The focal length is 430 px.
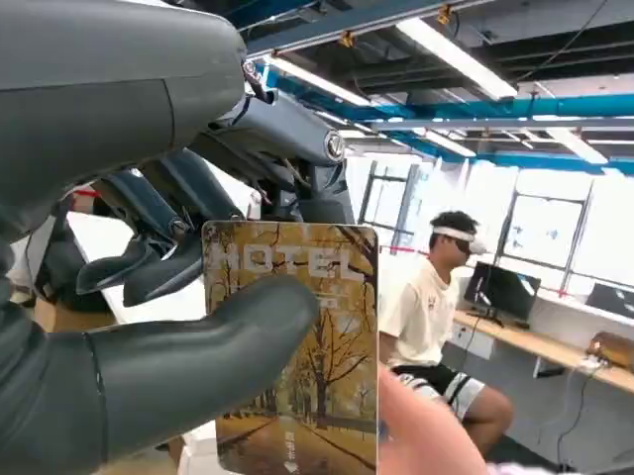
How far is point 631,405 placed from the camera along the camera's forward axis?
214.3cm

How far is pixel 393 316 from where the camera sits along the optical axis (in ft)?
5.974

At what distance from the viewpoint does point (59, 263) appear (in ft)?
3.060

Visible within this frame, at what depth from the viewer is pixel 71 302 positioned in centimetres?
92.6

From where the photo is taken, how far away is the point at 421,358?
6.394 ft
